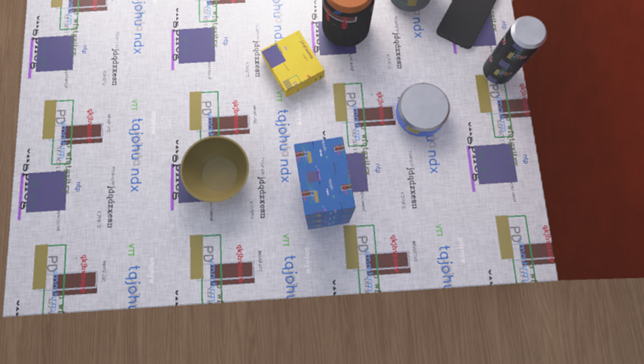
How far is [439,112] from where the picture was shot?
0.776 metres

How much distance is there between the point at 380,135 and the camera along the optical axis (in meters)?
0.805

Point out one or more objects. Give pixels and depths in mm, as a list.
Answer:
- bowl (214,169): 787 mm
- box (292,63): 801 mm

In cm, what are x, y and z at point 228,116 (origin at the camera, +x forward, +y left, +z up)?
(81.2, 15.9, 11.1)

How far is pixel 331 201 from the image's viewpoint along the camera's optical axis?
0.623 meters

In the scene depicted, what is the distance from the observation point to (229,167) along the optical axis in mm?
788

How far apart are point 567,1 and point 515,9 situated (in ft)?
1.041

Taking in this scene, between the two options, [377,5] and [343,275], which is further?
[377,5]

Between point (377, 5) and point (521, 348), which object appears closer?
point (377, 5)

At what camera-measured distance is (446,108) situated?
778 mm

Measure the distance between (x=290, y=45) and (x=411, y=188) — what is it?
1.032ft

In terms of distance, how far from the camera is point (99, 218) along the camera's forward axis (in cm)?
77.4

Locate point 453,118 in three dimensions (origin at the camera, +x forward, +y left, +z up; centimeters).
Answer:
(81.1, -22.3, 10.7)

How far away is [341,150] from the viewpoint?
638 millimetres

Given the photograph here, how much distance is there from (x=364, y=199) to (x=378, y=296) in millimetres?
854

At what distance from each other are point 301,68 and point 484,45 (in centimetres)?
32.5

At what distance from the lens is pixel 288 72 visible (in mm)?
798

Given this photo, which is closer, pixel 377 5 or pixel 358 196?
pixel 358 196
